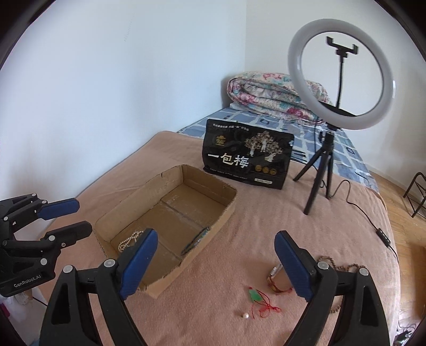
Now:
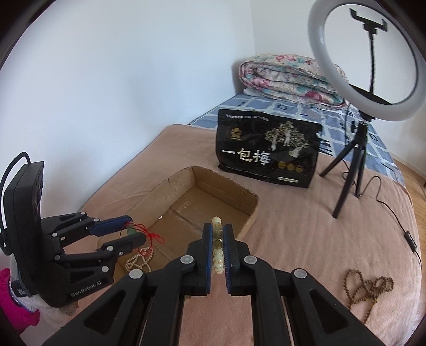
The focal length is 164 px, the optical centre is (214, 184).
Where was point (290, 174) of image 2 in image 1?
[266, 176]
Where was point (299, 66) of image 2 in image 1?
[284, 84]
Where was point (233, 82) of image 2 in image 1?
[221, 96]
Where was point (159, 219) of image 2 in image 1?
[150, 209]
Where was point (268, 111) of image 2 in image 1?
[251, 124]
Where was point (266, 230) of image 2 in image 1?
[243, 220]
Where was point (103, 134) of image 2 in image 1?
[102, 132]
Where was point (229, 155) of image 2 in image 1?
[214, 158]
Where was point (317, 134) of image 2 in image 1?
[290, 142]
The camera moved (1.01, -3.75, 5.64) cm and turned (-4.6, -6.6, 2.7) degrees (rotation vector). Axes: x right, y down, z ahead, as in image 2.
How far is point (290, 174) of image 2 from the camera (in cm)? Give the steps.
Same point in image 1: (266, 176)
Lens distortion: too large to triangulate
Estimated depth ~ 33.3 cm
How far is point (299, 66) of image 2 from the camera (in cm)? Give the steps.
Same point in image 1: (284, 84)
Lens distortion: too large to triangulate
Estimated depth ~ 65.6 cm
